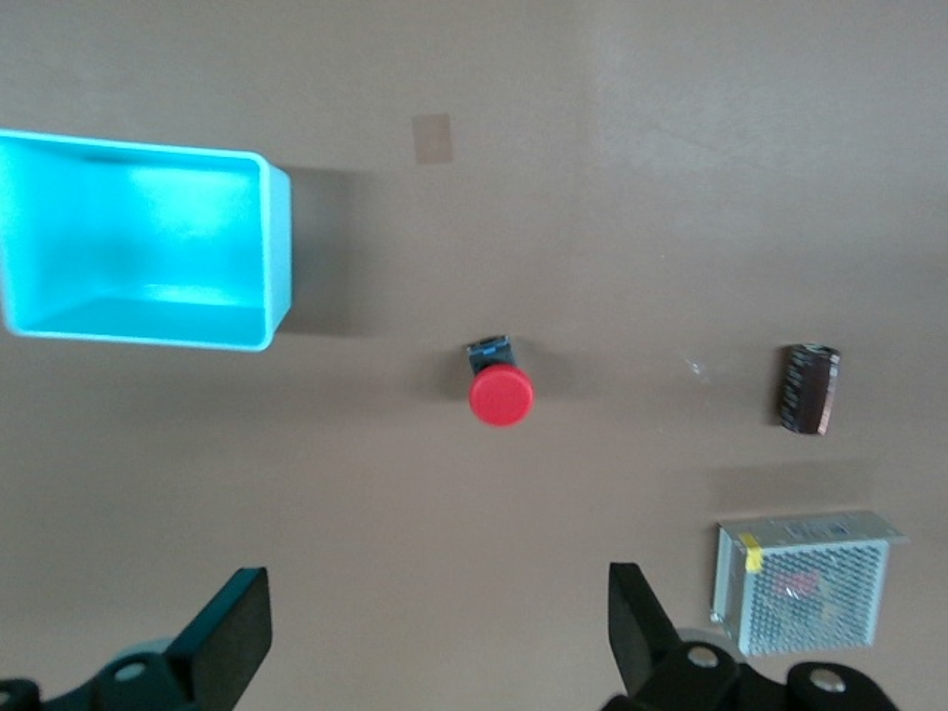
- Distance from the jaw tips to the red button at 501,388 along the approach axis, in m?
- roughly 0.177 meters
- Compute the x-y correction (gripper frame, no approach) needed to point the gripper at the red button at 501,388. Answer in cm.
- right 2.3 centimeters, up 3.1 centimeters
